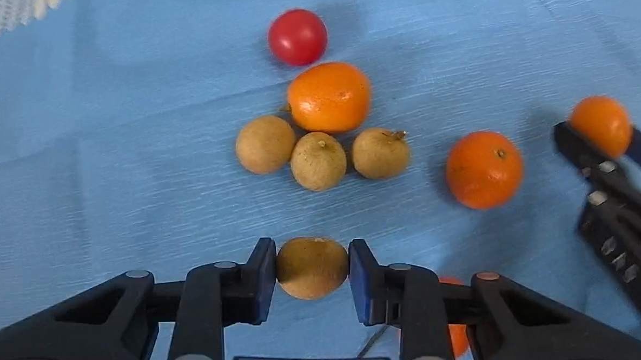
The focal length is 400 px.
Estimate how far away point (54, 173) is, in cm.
18.0
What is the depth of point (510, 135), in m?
0.196
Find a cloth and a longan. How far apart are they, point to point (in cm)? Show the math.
Cloth: at (55, 114), depth: about 19.2 cm
Longan: at (312, 268), depth: about 13.0 cm
Gap in the image plane: about 15.7 cm
Depth gap = 19.2 - 13.0 = 6.2 cm
Straight-line distance = sqrt(gap in the image plane^2 + depth gap^2) = sqrt(15.7^2 + 6.2^2) = 16.9 cm
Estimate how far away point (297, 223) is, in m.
0.178
